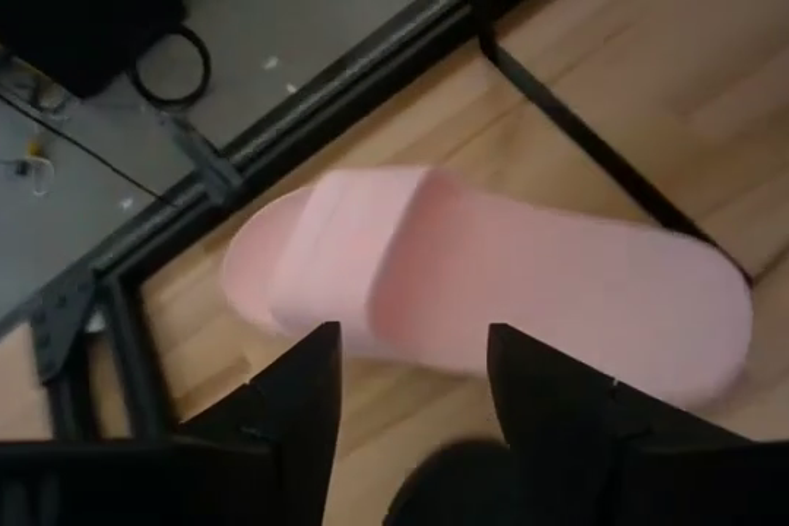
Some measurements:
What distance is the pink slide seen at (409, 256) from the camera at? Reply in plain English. The camera is separated from the pink slide seen at (409, 256) by 22.9 cm.
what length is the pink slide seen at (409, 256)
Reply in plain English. From one end to the other, the pink slide seen at (409, 256) is roughly 25.5 cm.
